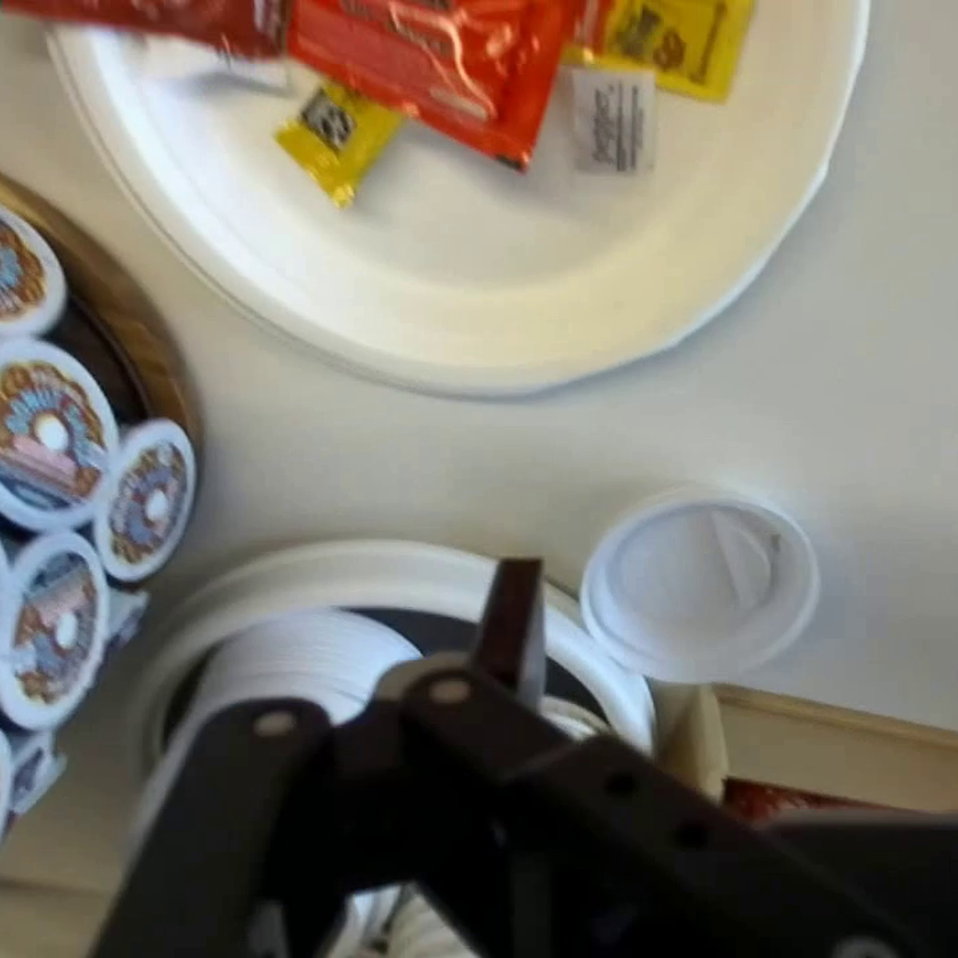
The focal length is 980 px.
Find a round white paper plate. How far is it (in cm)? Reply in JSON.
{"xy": [495, 281], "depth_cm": 32.4}
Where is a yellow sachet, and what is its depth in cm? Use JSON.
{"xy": [335, 137], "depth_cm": 28.9}
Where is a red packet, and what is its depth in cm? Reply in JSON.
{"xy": [447, 57], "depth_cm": 26.2}
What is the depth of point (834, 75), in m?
0.28
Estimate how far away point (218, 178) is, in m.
0.29
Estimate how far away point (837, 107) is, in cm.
28.3
